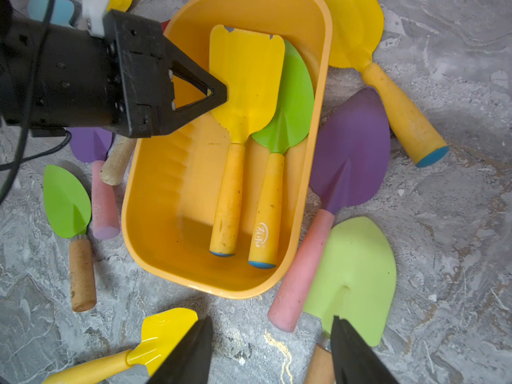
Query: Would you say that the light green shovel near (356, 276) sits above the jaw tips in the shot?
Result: Yep
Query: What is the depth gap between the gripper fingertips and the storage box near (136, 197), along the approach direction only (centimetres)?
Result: About 14.2 centimetres
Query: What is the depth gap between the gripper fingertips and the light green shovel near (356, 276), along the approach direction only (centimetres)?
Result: About 9.8 centimetres
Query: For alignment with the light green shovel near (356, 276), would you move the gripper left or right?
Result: Right
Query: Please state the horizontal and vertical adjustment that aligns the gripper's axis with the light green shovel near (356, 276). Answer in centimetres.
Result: Right: 7.4 centimetres and down: 6.4 centimetres
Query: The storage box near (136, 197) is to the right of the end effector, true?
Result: Nope
